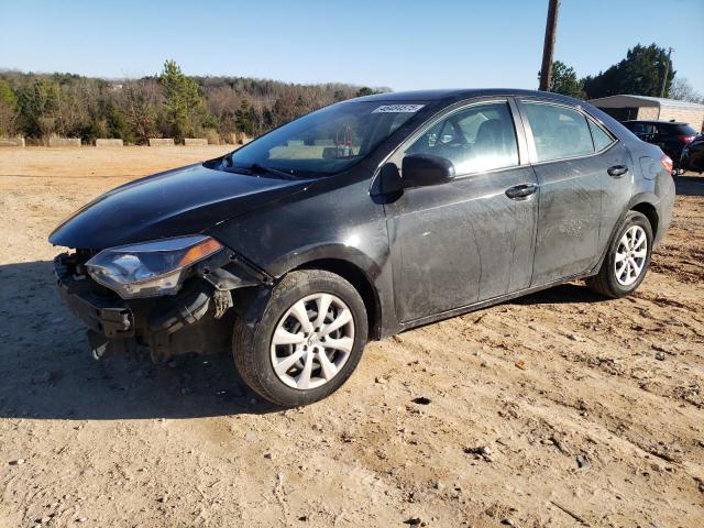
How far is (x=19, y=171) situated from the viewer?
14156 mm

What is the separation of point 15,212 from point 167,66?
31.3m

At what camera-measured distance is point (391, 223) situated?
3338 millimetres

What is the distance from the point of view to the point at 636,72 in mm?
71062

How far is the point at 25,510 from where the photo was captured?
2389 millimetres

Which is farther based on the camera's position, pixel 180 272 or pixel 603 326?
pixel 603 326

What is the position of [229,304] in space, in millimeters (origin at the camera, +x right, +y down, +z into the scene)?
(-616, 202, 2867)

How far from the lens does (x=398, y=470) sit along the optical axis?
266 centimetres

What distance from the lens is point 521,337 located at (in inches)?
166

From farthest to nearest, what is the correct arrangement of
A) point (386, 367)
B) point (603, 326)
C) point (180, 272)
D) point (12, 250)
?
point (12, 250)
point (603, 326)
point (386, 367)
point (180, 272)

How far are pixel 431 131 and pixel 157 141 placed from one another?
88.4ft

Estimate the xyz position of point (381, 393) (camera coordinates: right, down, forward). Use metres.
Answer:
(0.17, 0.77, 3.40)

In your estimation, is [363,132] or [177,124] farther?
[177,124]

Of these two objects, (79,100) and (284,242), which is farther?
(79,100)

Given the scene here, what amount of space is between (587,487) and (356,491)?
1.03 metres

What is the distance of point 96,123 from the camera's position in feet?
86.6

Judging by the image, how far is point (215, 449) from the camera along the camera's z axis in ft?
9.30

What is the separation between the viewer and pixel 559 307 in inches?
190

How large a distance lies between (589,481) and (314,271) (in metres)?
1.67

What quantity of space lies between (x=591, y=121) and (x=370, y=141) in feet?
7.04

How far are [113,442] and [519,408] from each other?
2.17 m

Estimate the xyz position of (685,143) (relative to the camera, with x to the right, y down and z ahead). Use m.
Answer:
(10.00, -3.61, 17.09)

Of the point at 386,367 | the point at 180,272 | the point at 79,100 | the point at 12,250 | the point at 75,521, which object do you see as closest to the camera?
the point at 75,521
